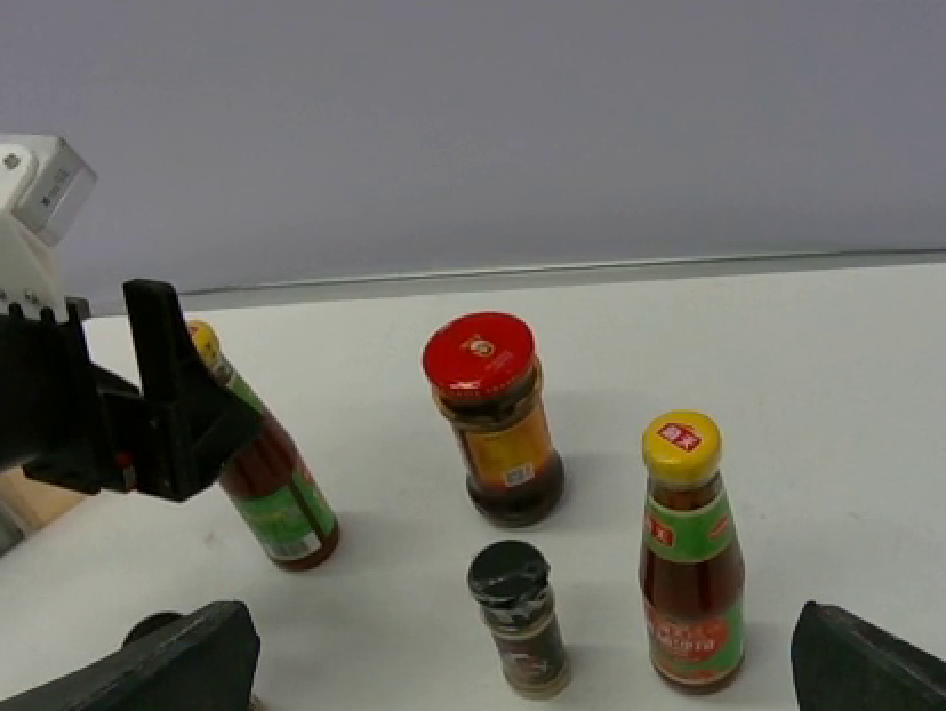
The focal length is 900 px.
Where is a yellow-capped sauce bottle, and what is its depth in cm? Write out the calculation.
Location: (691, 574)
Endpoints: (643, 552), (741, 552)
Size in the image = 741 - 643 = 98 px
True size ≈ 4.6 cm
Depth = focal length × true size / size in the image = 900 × 4.6 / 98 = 42.2 cm
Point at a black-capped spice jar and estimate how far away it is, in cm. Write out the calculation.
Location: (508, 577)
Endpoints: (492, 632), (553, 607)
Size in the image = √((553 - 492)² + (632 - 607)²) = 66 px
True size ≈ 3.4 cm
Depth = focal length × true size / size in the image = 900 × 3.4 / 66 = 46.4 cm
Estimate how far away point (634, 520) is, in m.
0.583
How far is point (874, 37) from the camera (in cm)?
59.9
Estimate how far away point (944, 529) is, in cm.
53.7
